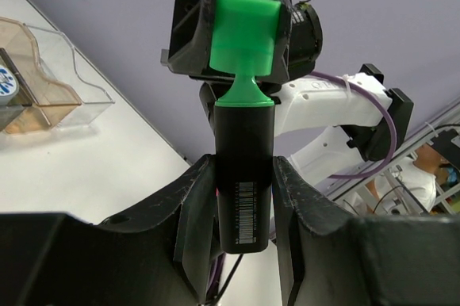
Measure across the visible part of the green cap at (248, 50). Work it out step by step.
Real span ≈ 2.5 cm
Edge pixels: (211, 48), (273, 52)
Span in the image = √((273 - 211)² + (52 - 48)²) = 62 px
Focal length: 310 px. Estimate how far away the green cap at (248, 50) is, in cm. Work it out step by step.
Depth = focal length × real span / span in the image = 310 × 2.5 / 62 = 12.5 cm
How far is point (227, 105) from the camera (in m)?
0.133
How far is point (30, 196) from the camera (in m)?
0.372
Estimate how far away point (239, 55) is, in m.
0.125
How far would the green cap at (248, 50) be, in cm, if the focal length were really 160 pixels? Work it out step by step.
Depth = focal length × real span / span in the image = 160 × 2.5 / 62 = 6.5 cm
